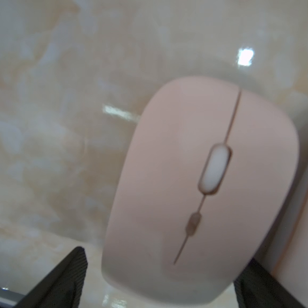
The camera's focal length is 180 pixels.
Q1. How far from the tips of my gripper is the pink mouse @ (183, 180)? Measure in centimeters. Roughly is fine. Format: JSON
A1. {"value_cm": 6}

